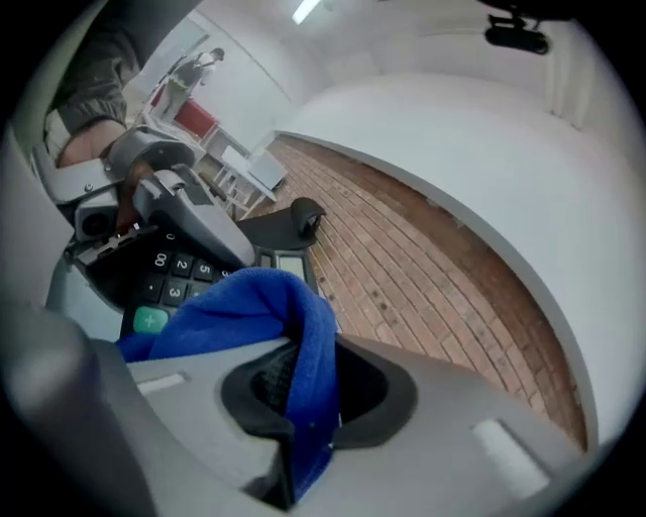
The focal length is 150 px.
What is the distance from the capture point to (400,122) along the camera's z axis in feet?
2.350

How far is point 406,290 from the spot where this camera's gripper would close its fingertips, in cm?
55.4

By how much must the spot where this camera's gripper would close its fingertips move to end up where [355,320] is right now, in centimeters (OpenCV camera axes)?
(14.0, 21.3, 49.8)

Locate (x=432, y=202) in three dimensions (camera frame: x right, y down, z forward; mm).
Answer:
(507, -256, 602)

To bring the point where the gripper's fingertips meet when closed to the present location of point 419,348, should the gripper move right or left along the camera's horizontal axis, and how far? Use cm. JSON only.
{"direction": "right", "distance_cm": 34.6}

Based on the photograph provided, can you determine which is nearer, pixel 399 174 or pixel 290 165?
pixel 399 174

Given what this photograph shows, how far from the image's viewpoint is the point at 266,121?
91.68 inches

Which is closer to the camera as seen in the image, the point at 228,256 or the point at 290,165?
the point at 228,256

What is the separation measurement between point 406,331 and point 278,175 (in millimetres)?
1528

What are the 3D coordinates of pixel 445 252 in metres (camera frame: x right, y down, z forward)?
(0.481, -0.017, 0.510)

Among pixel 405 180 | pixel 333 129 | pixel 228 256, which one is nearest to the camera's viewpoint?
pixel 228 256

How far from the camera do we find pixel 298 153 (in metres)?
1.581

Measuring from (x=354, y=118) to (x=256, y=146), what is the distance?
8.200 ft

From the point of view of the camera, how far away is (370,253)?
2.241 ft

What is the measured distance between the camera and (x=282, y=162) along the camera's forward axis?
1.743m

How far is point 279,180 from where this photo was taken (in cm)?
134.9

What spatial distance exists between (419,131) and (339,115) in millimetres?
1003

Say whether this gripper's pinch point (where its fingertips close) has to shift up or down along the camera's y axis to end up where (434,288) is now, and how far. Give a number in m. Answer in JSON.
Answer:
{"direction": "down", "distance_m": 0.063}

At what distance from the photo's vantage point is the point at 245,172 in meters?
1.150

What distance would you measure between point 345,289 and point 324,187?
762 mm

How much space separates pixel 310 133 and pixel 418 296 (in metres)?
1.751

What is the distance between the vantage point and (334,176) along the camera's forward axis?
104.7 cm

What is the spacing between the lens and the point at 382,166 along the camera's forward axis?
741 mm

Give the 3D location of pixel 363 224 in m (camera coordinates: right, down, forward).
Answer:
(0.205, -0.168, 0.761)

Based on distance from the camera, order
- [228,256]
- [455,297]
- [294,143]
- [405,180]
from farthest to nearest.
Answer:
[294,143]
[405,180]
[455,297]
[228,256]

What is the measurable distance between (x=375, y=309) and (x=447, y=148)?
79.6 cm

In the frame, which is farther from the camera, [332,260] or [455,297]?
[332,260]
